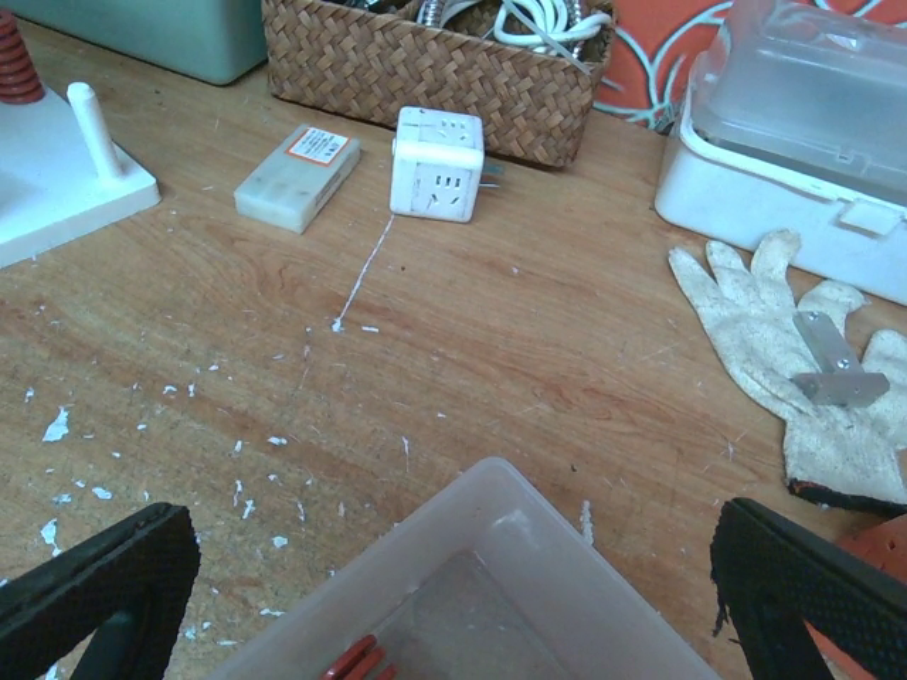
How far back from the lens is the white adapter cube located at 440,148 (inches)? 13.7 in
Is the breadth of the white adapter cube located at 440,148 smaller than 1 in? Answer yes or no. no
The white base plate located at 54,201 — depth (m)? 0.324 m
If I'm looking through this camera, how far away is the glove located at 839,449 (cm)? 30.6 cm
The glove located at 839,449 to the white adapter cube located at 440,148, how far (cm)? 29.3 cm
